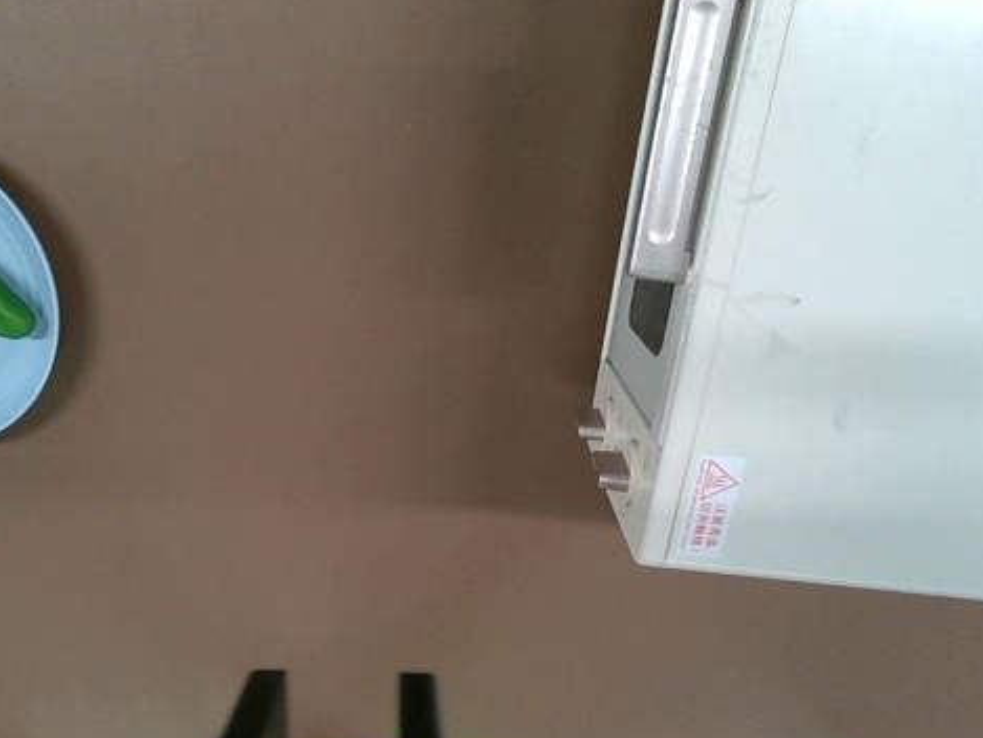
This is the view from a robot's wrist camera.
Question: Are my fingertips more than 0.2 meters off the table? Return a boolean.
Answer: True.

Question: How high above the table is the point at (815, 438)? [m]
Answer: 0.209

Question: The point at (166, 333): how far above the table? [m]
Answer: 0.000

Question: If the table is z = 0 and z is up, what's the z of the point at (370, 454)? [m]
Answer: 0.000

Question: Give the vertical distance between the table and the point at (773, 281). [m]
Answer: 0.208

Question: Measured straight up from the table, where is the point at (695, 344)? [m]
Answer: 0.207

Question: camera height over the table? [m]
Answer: 0.566

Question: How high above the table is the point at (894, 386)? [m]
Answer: 0.209

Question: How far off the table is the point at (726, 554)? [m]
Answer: 0.207

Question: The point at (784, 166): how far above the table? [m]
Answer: 0.208

